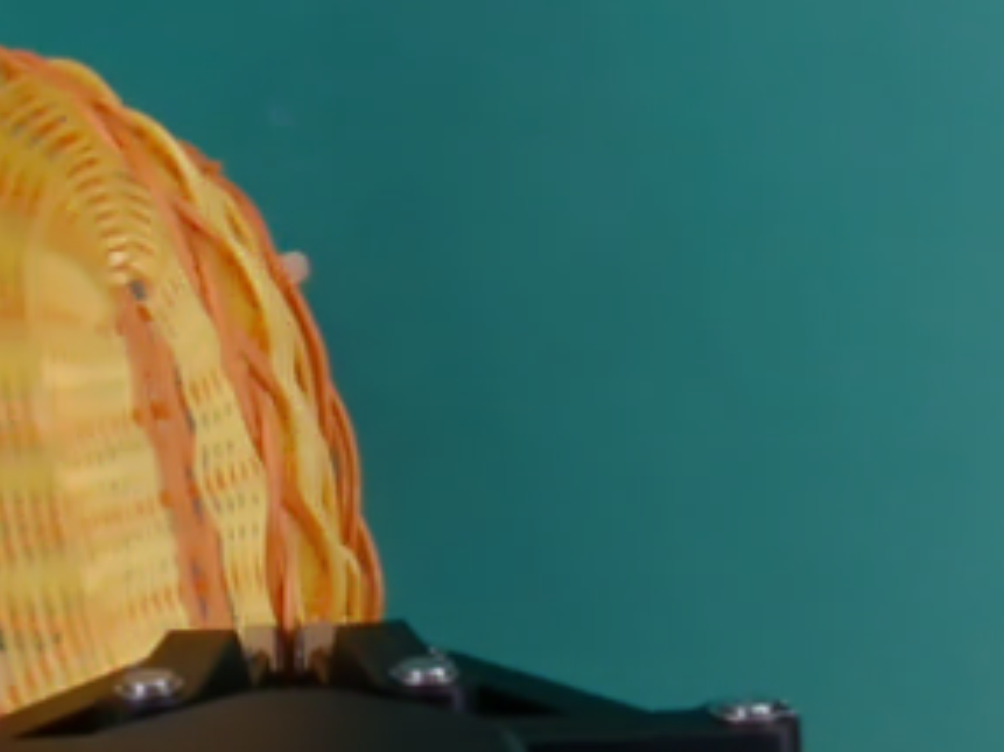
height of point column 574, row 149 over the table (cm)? 0.0 cm.
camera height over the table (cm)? 49.8 cm.
